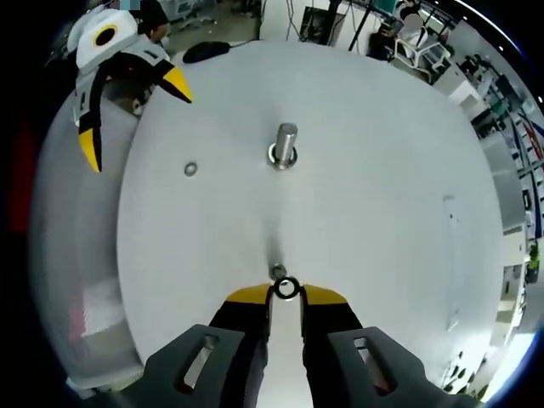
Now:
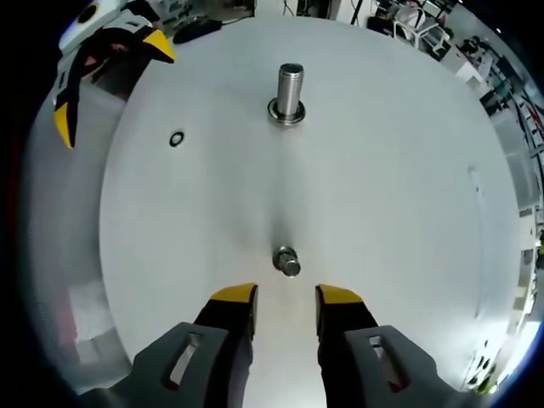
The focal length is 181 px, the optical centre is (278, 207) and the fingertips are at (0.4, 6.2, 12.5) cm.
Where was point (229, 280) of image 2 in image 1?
[233, 286]
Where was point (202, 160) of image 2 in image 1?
[213, 191]
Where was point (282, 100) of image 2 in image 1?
[279, 148]
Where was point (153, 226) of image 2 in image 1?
[170, 241]
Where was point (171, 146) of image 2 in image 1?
[186, 175]
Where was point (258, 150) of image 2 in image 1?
[258, 188]
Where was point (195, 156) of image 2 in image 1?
[206, 187]
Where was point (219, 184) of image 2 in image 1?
[227, 213]
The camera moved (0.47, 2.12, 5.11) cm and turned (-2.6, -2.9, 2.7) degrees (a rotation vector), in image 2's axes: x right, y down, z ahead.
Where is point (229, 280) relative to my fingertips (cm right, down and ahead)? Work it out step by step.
Same point in image 1: (233, 286)
Lens distortion: small
Without the rotation = (233, 286) rotated by (2.6, 2.9, -2.7) degrees = (247, 277)
Disparity in x = 247 - 229 = 18 px
Pixels from centre = 247 - 278 = -31 px
Depth = (focal length * move right - pixels from centre * move ahead) / disparity = (181 * 0.47 - (-31) * 5.11) / 18 = (85.07 - (-158.41)) / 18 = 243.48 / 18 = 13.5 cm
Right of the camera ~ -4.0 cm
Down from the camera ~ 6.0 cm
Offset = (right, down, depth) - fingertips = (-4.0, 6.0, 13.5) - (0.4, 6.2, 12.5) = (-4.4, -0.2, 1.0) cm
Between the fingers? maybe
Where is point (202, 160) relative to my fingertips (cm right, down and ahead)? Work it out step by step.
Same point in image 1: (213, 191)
Lens distortion: too large to triangulate
Estimated depth ~ 16.0 cm
Right of the camera ~ -7.3 cm
Down from the camera ~ -4.5 cm
Offset = (right, down, depth) - fingertips = (-7.3, -4.5, 16.0) - (0.4, 6.2, 12.5) = (-7.7, -10.7, 3.5) cm
Between the fingers? no
